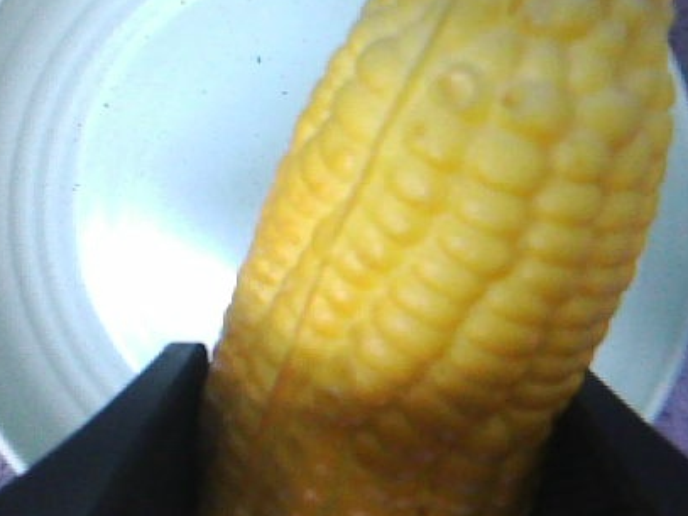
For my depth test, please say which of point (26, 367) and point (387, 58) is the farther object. Point (26, 367).
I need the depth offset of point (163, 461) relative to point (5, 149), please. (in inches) Approx. -5.1 inches.
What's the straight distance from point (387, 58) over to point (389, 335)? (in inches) Approx. 1.2 inches.
